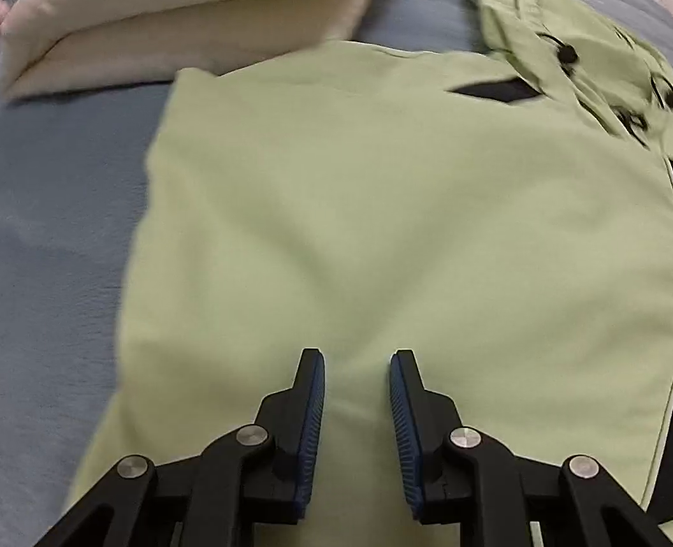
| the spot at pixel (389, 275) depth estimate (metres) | 0.129 |
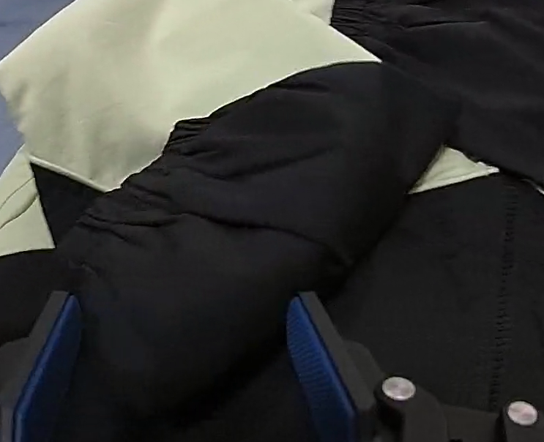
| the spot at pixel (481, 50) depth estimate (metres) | 0.234 |
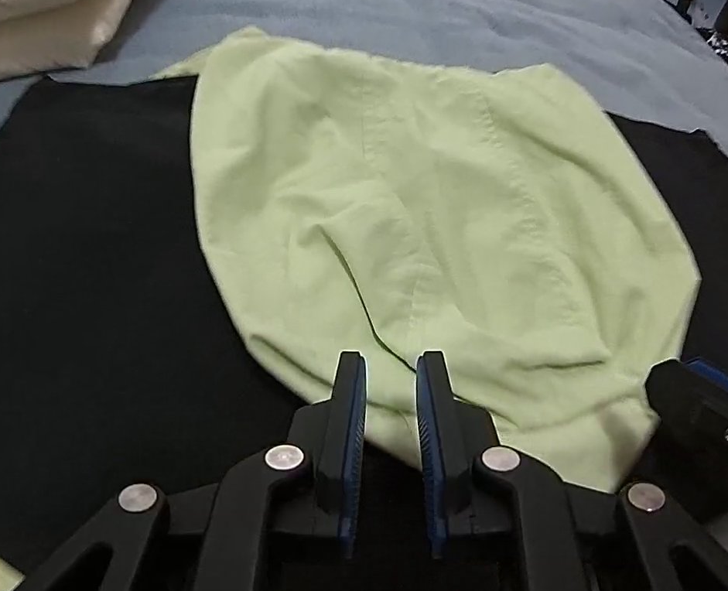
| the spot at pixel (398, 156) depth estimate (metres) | 0.230 |
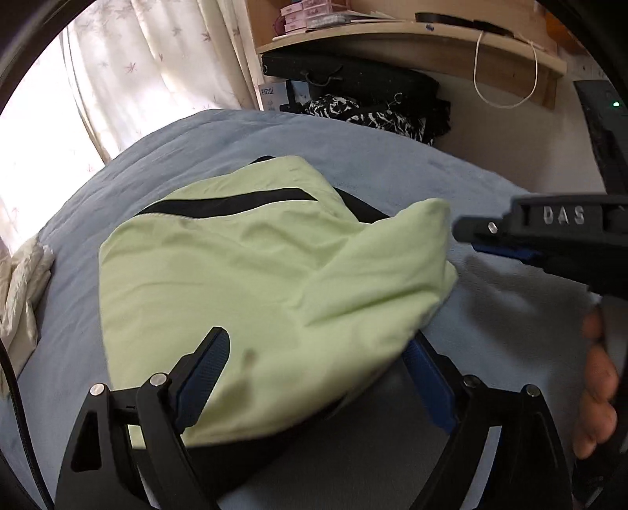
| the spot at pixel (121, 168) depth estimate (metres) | 0.584 |
